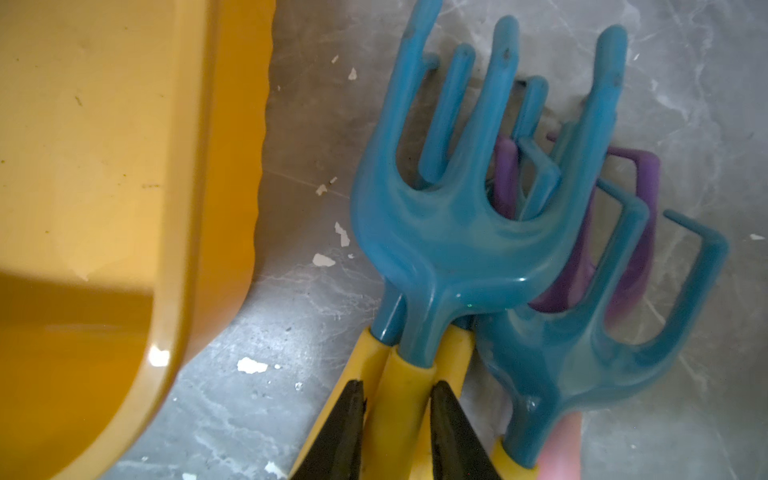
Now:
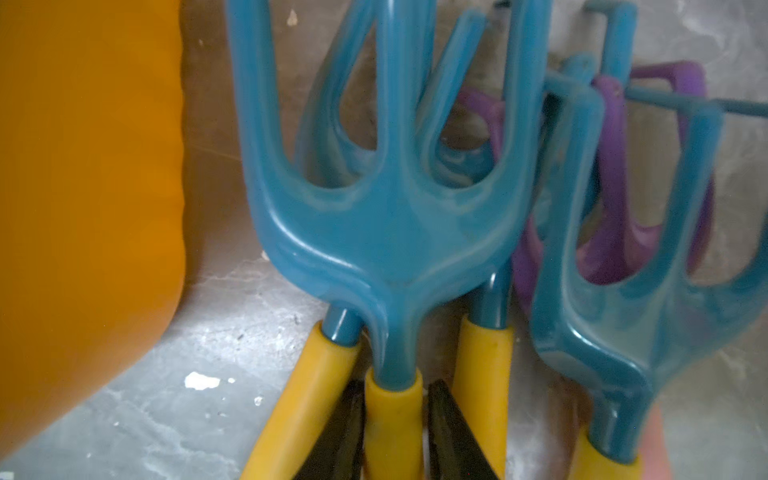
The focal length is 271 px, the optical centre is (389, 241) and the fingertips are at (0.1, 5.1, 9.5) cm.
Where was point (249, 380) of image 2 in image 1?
[292, 367]
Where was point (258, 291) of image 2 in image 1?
[307, 291]
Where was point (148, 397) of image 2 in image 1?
[205, 377]
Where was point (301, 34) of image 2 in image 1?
[358, 87]
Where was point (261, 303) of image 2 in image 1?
[308, 302]
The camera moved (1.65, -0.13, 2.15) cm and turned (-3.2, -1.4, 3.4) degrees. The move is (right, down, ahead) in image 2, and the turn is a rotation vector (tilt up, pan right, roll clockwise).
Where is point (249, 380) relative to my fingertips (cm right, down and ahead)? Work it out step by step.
Same point in image 1: (292, 367)
Lens distortion: small
Without the rotation = (292, 367) rotated by (3.2, 1.4, -3.4) degrees = (309, 353)
Shift in x = 309 - 249 = 60 px
Pixels from centre = 309 - 389 = -80 px
Depth = (focal length * move right - pixels from centre * move ahead) / shift = (271 * 1.65 - (-80) * 2.15) / 60 = (447.15 - (-172)) / 60 = 619.15 / 60 = 10.3 cm
Right of the camera ~ -5.4 cm
Down from the camera ~ 4.9 cm
Offset = (right, down, depth) - fingertips = (-5.4, 4.9, 10.3) - (0.1, 5.1, 9.5) = (-5.5, -0.2, 0.8) cm
If I closed now, would that point be between the fingertips? no
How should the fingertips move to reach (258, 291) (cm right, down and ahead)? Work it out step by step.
Same point in image 1: (307, 291)
Lens distortion: small
Without the rotation = (307, 291) rotated by (3.2, 1.4, -3.4) degrees = (317, 280)
Shift in x = 317 - 258 = 59 px
Pixels from centre = 317 - 389 = -72 px
Depth = (focal length * move right - pixels from centre * move ahead) / shift = (271 * 1.65 - (-72) * 2.15) / 59 = (447.15 - (-154.8)) / 59 = 601.95 / 59 = 10.2 cm
Right of the camera = (x - centre x) * depth / focal length = (258 - 389) * 10.2 / 271 = -4.9 cm
Down from the camera = (y - centre y) * depth / focal length = (291 - 241) * 10.2 / 271 = 1.9 cm
Offset = (right, down, depth) - fingertips = (-4.9, 1.9, 10.2) - (0.1, 5.1, 9.5) = (-5.0, -3.2, 0.7) cm
If I closed now, would that point be between the fingertips? no
